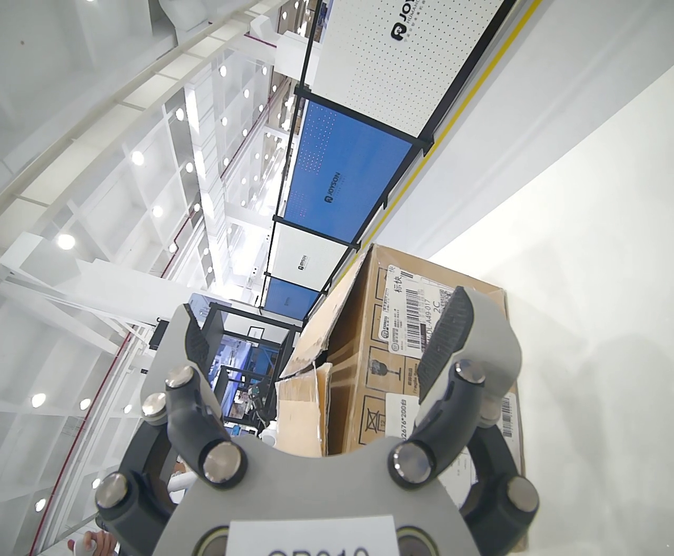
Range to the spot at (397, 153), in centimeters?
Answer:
Around 217.3 centimeters
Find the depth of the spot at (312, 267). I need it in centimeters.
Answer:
Around 372.4 centimeters
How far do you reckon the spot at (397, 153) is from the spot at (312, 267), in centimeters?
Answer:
Around 198.0 centimeters
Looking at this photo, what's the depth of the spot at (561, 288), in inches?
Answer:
Around 8.3 inches
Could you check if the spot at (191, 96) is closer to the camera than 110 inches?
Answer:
Nope
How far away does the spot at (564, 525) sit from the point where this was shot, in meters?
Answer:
Around 0.160 meters
